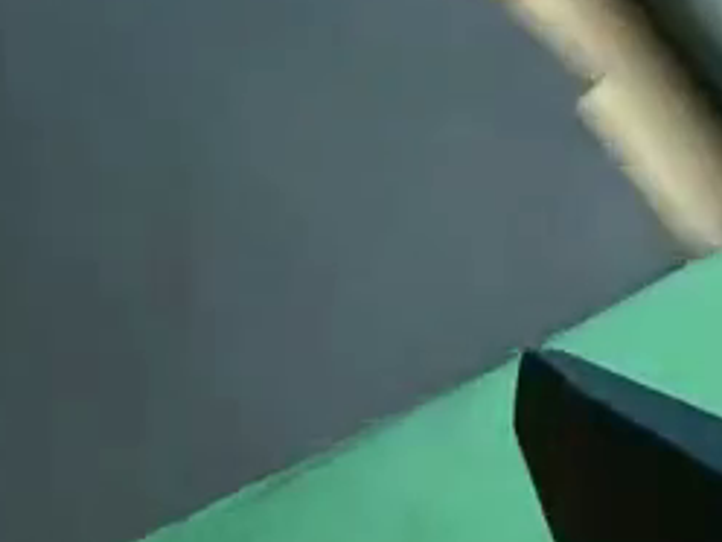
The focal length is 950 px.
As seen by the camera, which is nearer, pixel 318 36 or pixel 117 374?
pixel 117 374

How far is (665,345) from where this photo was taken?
1.243 feet

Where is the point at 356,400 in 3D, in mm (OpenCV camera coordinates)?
(-3, 44, 336)

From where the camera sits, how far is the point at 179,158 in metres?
0.347

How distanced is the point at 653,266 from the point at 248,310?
0.524 ft

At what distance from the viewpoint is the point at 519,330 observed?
0.365 m

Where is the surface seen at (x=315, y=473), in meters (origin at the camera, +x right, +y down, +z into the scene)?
(-0.016, 0.067, 0.320)

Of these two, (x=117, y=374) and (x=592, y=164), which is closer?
(x=117, y=374)

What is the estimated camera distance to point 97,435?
30.4 cm

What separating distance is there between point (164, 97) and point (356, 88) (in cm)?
7.8

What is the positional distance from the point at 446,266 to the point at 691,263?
9.7 cm

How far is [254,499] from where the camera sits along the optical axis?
1.020ft

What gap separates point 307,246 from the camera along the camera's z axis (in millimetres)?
351

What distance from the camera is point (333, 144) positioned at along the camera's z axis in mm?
370

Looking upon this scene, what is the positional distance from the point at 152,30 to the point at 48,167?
7.4 centimetres

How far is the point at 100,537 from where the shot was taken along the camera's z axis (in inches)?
11.57

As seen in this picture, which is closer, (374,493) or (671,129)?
(374,493)

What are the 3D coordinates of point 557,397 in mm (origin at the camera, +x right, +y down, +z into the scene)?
(19, 13, 105)

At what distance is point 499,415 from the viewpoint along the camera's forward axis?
0.348 metres

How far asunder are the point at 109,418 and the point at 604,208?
0.688 feet

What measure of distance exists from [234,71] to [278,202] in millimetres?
58
